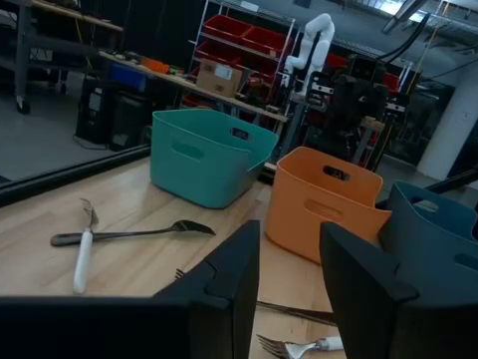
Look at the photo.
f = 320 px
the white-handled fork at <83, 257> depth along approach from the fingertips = 19 cm
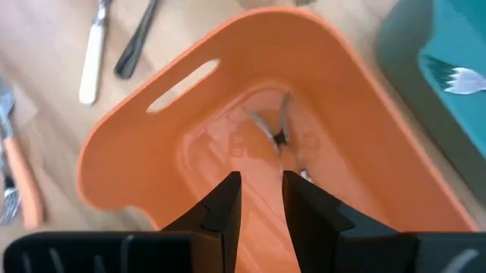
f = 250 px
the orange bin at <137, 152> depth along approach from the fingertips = 9 cm
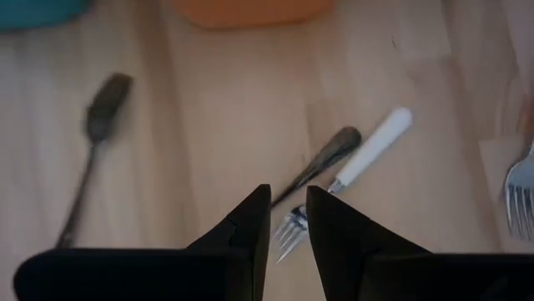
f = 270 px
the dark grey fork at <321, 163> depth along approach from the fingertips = 12 cm
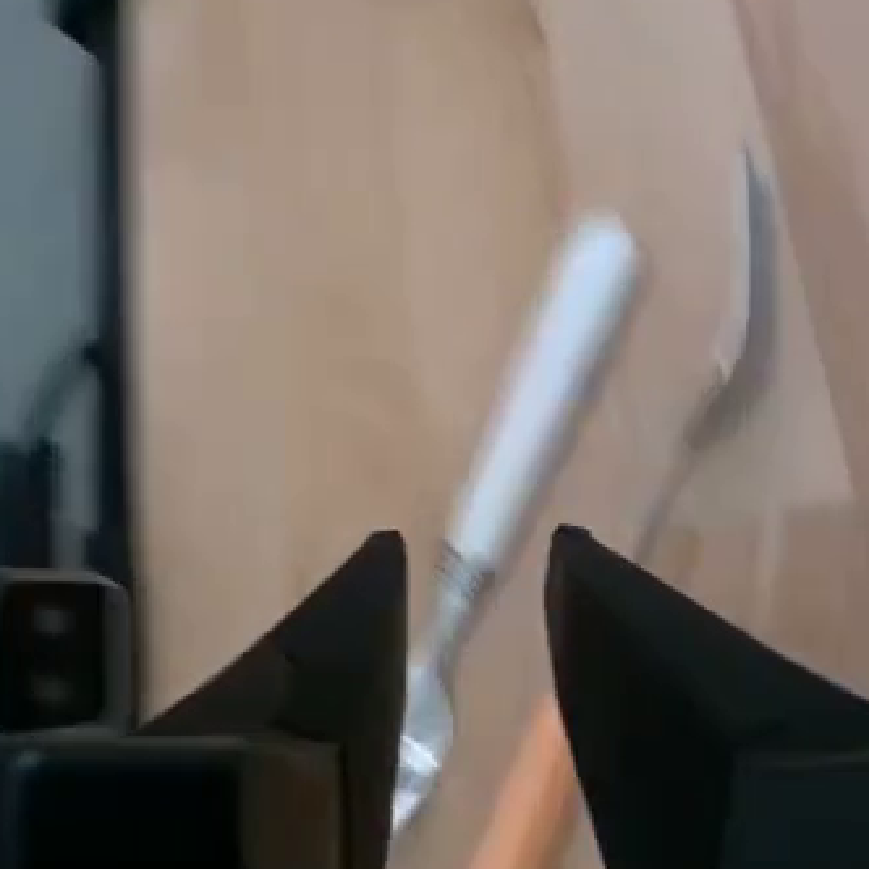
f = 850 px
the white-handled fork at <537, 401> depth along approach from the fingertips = 9 cm
